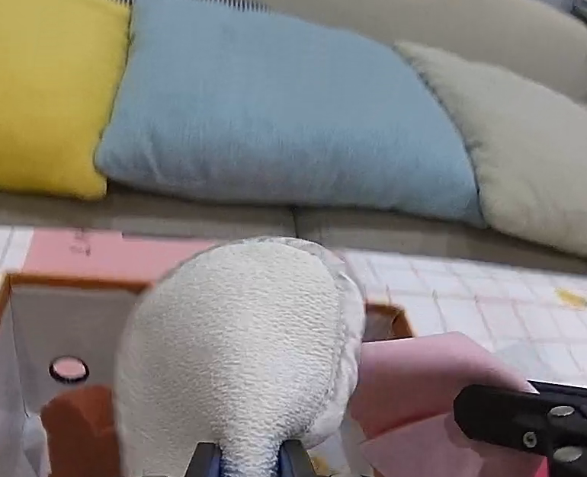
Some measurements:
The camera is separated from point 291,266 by 0.172 meters.
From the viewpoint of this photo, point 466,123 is 0.706 meters away.
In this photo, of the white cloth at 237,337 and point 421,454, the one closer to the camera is the white cloth at 237,337.
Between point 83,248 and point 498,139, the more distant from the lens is point 498,139.
